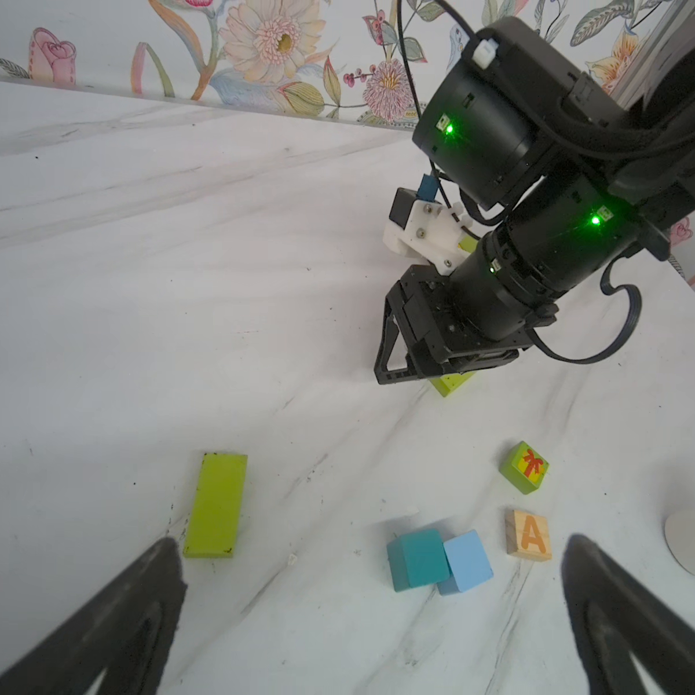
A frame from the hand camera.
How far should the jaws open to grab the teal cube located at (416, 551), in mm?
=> 38 millimeters
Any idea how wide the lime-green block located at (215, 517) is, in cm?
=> 2.9 centimeters
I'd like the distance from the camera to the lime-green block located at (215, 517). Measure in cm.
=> 25.2 centimeters
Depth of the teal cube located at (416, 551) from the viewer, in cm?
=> 26.1 centimeters
